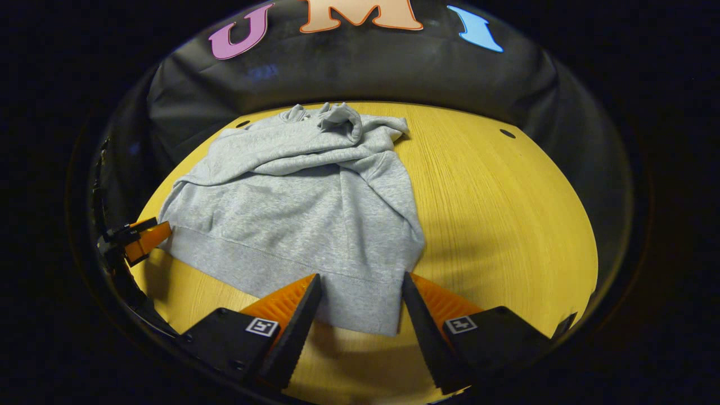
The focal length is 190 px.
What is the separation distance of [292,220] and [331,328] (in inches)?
5.19

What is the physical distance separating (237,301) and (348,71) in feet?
2.152

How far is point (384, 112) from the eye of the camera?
42.9 centimetres

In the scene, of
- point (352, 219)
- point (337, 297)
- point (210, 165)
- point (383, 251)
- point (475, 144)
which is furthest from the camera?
point (475, 144)

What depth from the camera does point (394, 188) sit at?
8.37 inches

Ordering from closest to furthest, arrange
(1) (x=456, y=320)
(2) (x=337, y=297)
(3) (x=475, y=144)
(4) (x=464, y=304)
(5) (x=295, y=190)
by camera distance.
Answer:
1. (1) (x=456, y=320)
2. (4) (x=464, y=304)
3. (2) (x=337, y=297)
4. (5) (x=295, y=190)
5. (3) (x=475, y=144)

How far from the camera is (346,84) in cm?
45.1

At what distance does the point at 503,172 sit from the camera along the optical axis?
0.245 metres

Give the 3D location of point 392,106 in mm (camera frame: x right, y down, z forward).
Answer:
(97, -349, 465)

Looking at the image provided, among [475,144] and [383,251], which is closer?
[383,251]

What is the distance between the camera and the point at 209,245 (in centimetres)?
16.0

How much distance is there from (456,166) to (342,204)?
0.637 ft

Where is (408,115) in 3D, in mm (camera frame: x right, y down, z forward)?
(126, -276, 412)

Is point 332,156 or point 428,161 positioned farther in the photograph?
point 428,161

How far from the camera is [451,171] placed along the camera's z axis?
9.64 inches

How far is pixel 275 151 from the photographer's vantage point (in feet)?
0.778

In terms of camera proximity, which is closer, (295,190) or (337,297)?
(337,297)

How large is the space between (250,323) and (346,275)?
0.320 feet

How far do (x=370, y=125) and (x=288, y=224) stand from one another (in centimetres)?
22.0

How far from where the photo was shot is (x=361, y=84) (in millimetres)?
450

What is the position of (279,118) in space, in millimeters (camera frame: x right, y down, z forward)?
(-206, -255, 377)

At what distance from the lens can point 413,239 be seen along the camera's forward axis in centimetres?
17.0

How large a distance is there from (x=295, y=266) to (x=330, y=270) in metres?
0.034
